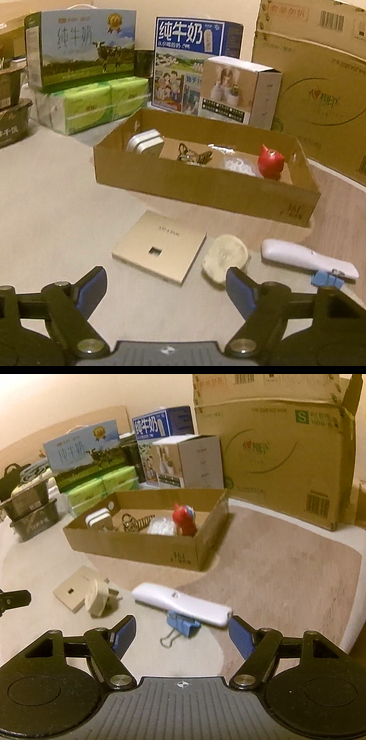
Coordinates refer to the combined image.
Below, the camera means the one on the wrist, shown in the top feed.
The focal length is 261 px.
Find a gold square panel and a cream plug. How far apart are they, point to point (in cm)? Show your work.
Gold square panel: at (158, 247), depth ≈ 29.6 cm
Cream plug: at (225, 257), depth ≈ 26.0 cm
Gap across the image ≈ 6.9 cm
Depth gap = 29.6 − 26.0 = 3.6 cm
Distance = √(gap across the image² + depth gap²) = √(6.9² + 3.6²) = 7.8 cm
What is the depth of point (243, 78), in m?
0.441
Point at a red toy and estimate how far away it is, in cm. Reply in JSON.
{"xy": [271, 161], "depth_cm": 38.9}
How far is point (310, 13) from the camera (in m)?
0.379
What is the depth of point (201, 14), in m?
1.044
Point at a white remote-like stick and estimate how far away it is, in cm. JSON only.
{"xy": [309, 259], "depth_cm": 28.0}
